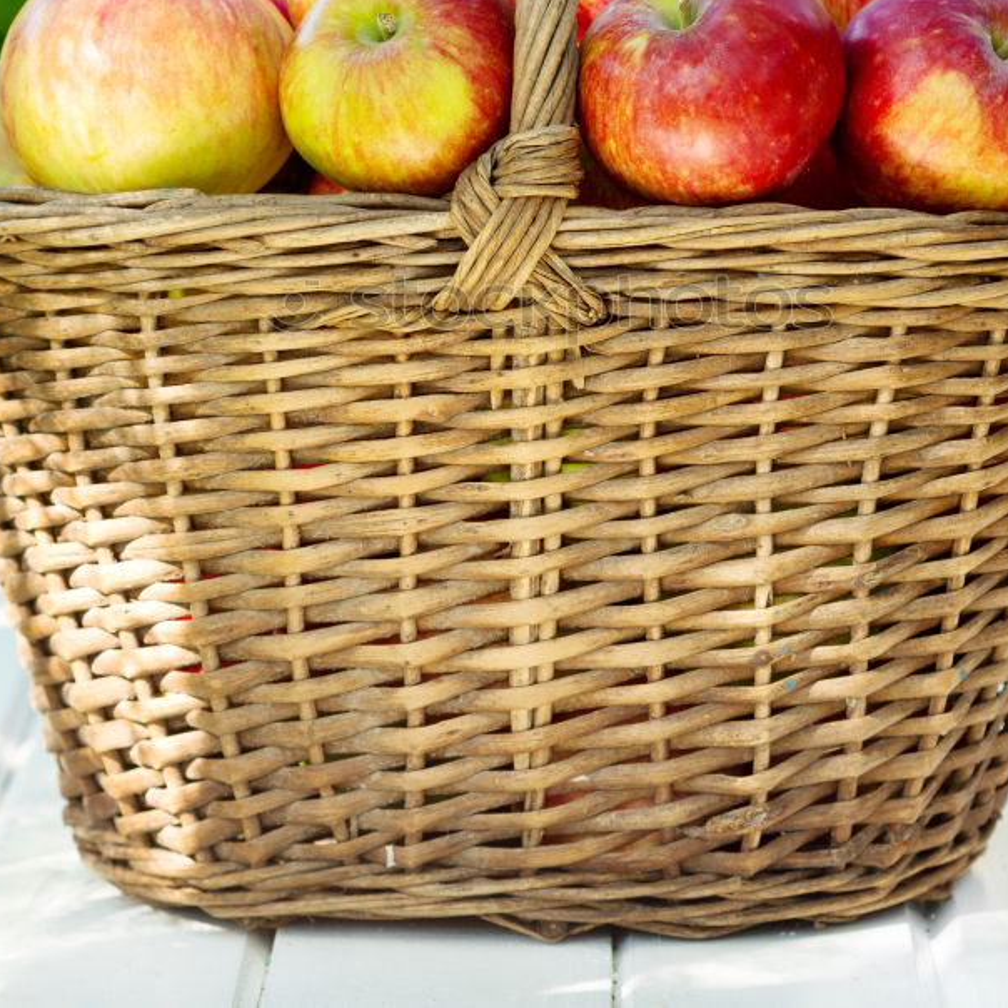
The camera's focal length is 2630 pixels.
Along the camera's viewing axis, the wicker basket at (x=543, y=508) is 725 mm out.
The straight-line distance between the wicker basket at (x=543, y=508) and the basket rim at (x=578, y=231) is 80 mm.
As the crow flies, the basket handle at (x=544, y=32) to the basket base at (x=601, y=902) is 254 mm.
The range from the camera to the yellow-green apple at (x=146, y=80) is 752 mm.
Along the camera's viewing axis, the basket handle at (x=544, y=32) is 703 mm out.
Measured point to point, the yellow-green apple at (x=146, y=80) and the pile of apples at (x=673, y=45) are 152 mm apart.
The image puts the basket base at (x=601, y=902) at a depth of 764 mm.
